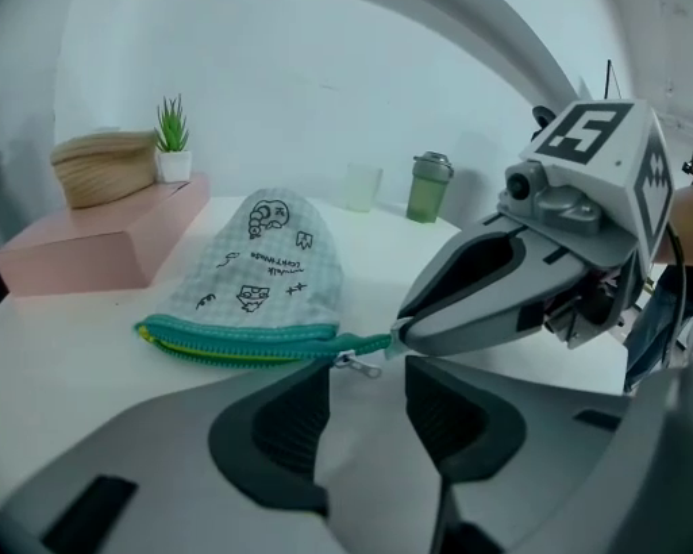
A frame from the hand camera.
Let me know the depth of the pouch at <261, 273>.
6.6 in
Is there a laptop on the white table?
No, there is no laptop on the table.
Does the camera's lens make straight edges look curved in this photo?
Yes, the wide-angle view visibly bends the scene, especially towards the edges.
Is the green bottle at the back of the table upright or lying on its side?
The green bottle is standing upright.
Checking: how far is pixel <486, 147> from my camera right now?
23.4 in
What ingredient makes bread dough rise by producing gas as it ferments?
Yeast
